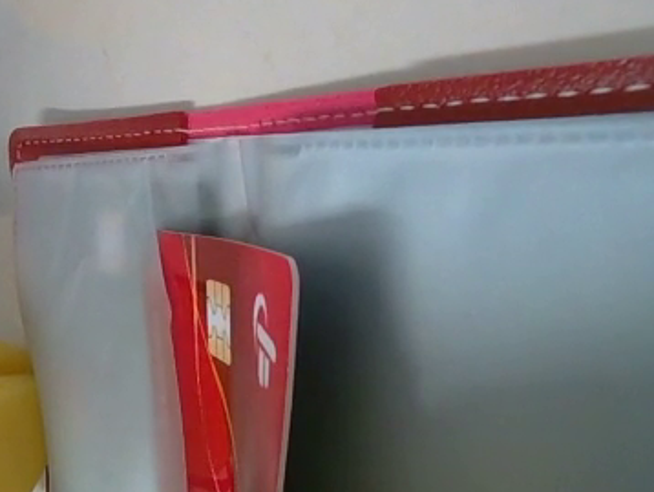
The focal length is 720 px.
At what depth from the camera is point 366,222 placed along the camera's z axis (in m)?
0.082

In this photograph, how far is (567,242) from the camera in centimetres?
6.7

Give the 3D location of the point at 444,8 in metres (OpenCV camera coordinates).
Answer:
(0.013, -0.026, 0.082)

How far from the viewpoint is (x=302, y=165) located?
8.8 cm

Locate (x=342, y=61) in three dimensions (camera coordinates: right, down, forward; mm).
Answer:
(2, -23, 93)

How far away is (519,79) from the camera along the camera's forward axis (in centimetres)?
7.2

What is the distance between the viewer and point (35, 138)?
145mm

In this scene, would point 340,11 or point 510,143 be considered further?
point 340,11

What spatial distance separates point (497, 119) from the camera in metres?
0.072

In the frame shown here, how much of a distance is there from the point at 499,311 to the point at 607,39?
0.089ft

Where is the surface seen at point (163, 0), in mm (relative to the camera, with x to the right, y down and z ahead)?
(-27, -40, 120)

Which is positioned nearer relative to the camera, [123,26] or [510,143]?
[510,143]

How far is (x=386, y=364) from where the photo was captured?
8.3 centimetres

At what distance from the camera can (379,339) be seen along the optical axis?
8.3cm

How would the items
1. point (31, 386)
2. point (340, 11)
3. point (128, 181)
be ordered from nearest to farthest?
point (340, 11) → point (128, 181) → point (31, 386)

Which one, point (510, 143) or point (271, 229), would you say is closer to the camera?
point (510, 143)

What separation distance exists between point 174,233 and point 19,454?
69mm

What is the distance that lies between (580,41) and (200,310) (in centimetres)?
5.7

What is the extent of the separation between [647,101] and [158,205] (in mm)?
72

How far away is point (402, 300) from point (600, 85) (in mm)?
29

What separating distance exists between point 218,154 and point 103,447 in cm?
6.3

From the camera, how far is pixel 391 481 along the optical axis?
3.30 inches

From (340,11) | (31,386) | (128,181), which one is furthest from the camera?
(31,386)
